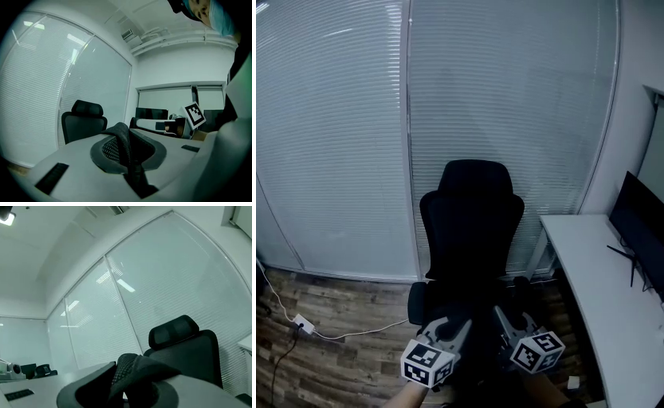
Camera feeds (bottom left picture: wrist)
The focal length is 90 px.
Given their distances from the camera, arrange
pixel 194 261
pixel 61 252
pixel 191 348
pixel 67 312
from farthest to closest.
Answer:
pixel 61 252, pixel 67 312, pixel 194 261, pixel 191 348

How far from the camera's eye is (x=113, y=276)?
1221mm

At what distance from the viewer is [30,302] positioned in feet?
6.53

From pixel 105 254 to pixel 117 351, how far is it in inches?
54.15

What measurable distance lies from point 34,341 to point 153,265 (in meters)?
2.96

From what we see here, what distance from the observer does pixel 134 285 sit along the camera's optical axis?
3.455 ft

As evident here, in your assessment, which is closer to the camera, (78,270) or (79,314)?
(79,314)

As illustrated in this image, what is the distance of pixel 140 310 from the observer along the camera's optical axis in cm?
97.3

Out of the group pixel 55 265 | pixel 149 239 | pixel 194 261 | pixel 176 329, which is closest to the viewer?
pixel 176 329

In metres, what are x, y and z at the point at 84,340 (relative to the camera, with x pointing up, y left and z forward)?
(-0.500, 0.614, 1.284)

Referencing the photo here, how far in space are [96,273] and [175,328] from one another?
131.1cm

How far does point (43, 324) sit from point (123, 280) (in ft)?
8.41

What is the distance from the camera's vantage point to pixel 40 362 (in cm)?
155.2

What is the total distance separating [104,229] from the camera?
150.9 cm

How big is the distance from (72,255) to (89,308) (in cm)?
151.4

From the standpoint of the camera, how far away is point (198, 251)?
77.9 cm

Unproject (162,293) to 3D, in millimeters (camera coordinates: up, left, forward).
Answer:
(127, -355, 895)

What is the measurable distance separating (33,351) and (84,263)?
2363mm

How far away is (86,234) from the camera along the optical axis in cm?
166.5

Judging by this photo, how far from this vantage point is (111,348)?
1048 mm

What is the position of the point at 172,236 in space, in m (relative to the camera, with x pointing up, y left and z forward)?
(0.826, -0.543, 0.930)

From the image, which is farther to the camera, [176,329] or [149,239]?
[149,239]

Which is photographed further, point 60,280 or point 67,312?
point 60,280
